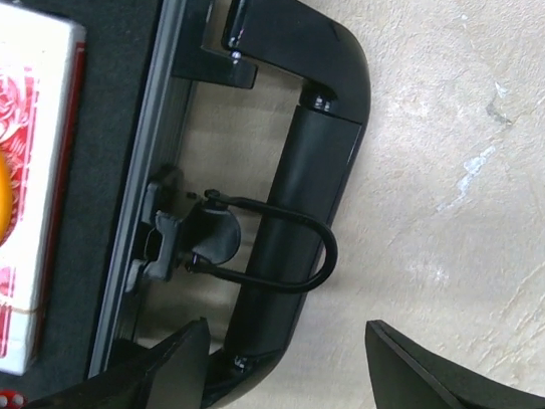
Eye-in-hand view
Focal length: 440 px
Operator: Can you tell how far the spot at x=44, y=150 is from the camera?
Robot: 10.1 centimeters
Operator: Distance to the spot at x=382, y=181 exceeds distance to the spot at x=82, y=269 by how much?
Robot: 4.9 centimeters
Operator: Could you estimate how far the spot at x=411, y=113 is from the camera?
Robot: 15.5 centimeters
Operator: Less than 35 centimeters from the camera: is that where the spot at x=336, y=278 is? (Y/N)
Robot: Y
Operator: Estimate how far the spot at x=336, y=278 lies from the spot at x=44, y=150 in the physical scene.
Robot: 11.3 centimeters
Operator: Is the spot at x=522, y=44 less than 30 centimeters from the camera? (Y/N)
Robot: Y
